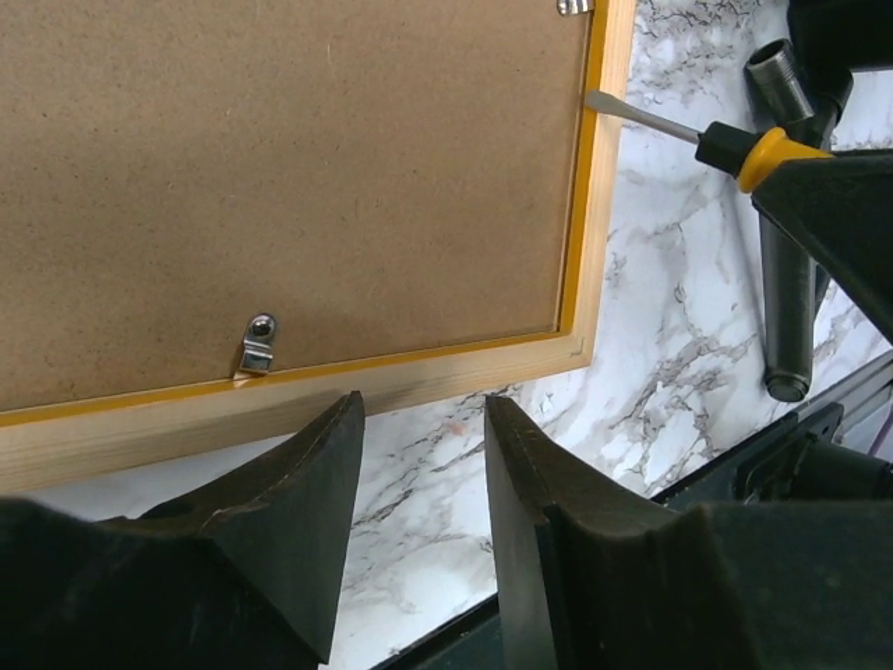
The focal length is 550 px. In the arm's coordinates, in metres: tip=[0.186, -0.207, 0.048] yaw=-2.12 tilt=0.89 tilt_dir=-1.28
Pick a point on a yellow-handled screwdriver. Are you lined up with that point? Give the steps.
Yellow-handled screwdriver: at (748, 157)
Going straight down, the gripper lands at: (387, 391)
Offset right in the image ≈ 0.082 m
Offset up in the image ≈ 0.067 m
Image right, in the arm's axes = (cos(yaw), sin(yaw)) = (cos(-2.12), sin(-2.12)) = (-0.522, -0.853)
Image up, in the arm's axes = (-sin(yaw), cos(yaw)) = (0.853, -0.522)
Move = offset right × image right + offset up × image up = 0.082 × (-0.522, -0.853) + 0.067 × (0.853, -0.522) = (0.014, -0.105) m
Target = tip + move = (0.186, -0.207) + (0.014, -0.105) = (0.200, -0.312) m
Length of the move = √(0.014² + (-0.105)²) = 0.106 m
Lined up (within 0.02 m)? 0.106 ≥ 0.02, so no
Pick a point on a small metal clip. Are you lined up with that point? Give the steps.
Small metal clip: at (258, 338)
Going straight down, the gripper lands at: (387, 391)
Offset right in the image ≈ -0.036 m
Offset up in the image ≈ 0.022 m
Image right, in the arm's axes = (cos(yaw), sin(yaw)) = (cos(-2.12), sin(-2.12)) = (-0.522, -0.853)
Image up, in the arm's axes = (-sin(yaw), cos(yaw)) = (0.853, -0.522)
Move = offset right × image right + offset up × image up = -0.036 × (-0.522, -0.853) + 0.022 × (0.853, -0.522) = (0.038, 0.019) m
Target = tip + move = (0.186, -0.207) + (0.038, 0.019) = (0.224, -0.188) m
Length of the move = √(0.038² + 0.019²) = 0.042 m
Lined up (within 0.02 m)? 0.042 ≥ 0.02, so no
